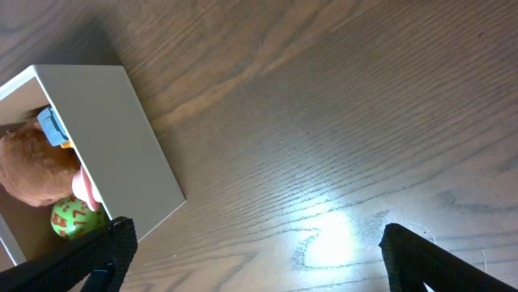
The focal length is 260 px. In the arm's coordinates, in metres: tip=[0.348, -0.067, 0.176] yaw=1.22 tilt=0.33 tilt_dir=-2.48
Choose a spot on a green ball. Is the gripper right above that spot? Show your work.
Green ball: at (74, 220)
Going straight down, the gripper lands at: (309, 135)
Offset right in the picture: about -0.277 m
Offset up in the picture: about -0.116 m
Picture right, in the arm's axes = (cos(yaw), sin(yaw)) = (cos(1.22), sin(1.22)) = (0.344, 0.939)
Picture up, in the arm's axes = (-sin(yaw), cos(yaw)) = (-0.939, 0.344)
Move = offset right * picture right + offset up * picture up = -0.277 * (0.344, 0.939) + (-0.116) * (-0.939, 0.344) = (0.014, -0.300) m
Goal = tip + move = (0.348, -0.067) + (0.014, -0.300) = (0.362, -0.367) m
Length of the move = sqrt(0.014^2 + (-0.300)^2) = 0.300 m
Lined up (within 0.02 m)? 0.300 >= 0.02, so no
